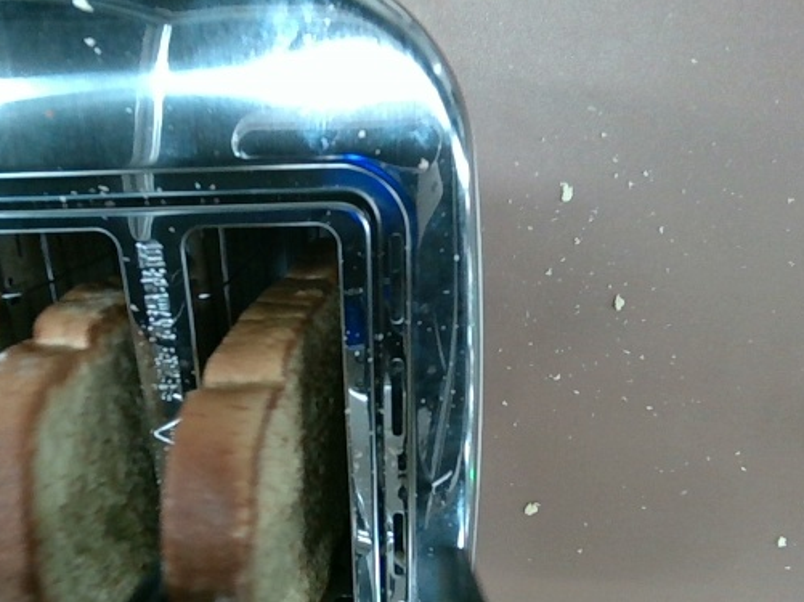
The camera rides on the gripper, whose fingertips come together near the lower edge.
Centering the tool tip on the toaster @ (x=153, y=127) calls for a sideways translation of 3.2 cm left.
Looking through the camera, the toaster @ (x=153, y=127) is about 13.2 cm away.
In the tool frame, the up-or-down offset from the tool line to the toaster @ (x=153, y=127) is 11.0 cm up.
